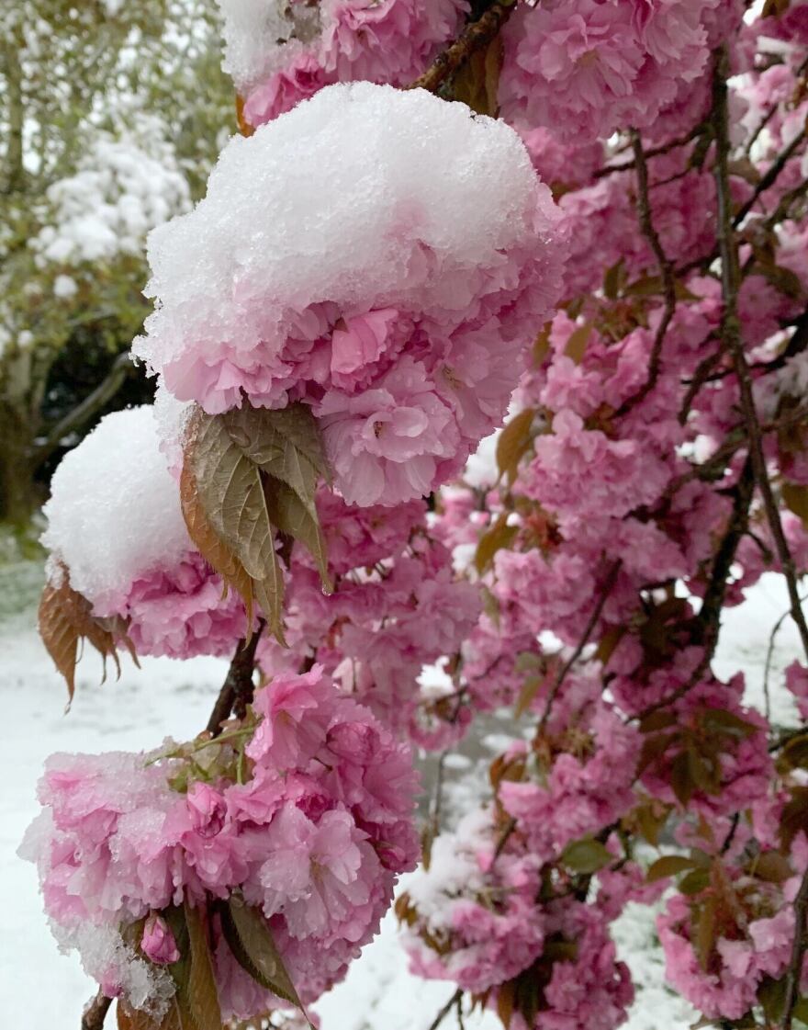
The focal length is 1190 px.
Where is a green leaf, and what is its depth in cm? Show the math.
Pixel: (235, 511)
Endpoints: (197, 408), (282, 643)
Size in pixels = sqrt((282 - 197)^2 + (643 - 408)^2) = 250 px
Real size: about 6.8 cm
Distance from the camera = focal length * real size / size in pixels = 1190 * 6.8 / 250 = 32.4 cm
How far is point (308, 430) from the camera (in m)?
0.321
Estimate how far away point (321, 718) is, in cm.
38.1
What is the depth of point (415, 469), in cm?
31.9
